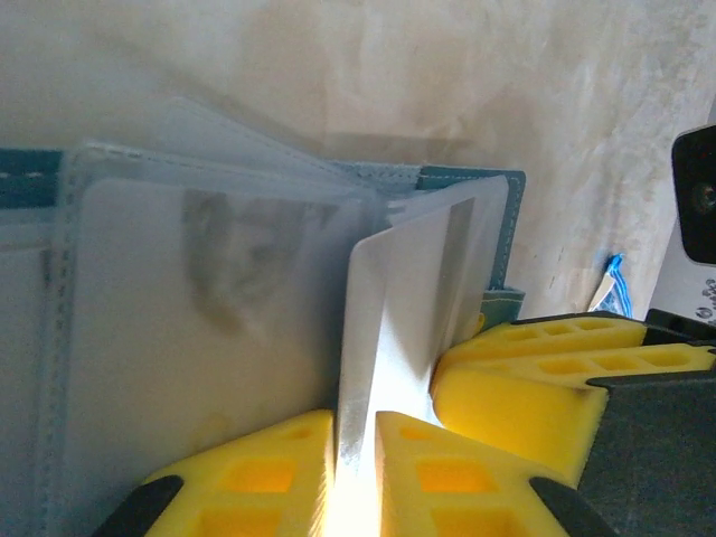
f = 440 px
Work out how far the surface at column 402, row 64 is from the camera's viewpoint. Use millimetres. 95 millimetres from the camera.
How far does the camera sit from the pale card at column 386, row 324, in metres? Looks like 0.093 metres.
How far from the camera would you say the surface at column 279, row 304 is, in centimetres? The depth is 8.3 centimetres.
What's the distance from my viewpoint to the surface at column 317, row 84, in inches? It's roughly 3.2 inches from the lens.
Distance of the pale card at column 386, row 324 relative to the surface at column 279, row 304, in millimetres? Straight line: 24 millimetres.
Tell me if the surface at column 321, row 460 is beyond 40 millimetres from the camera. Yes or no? Yes.
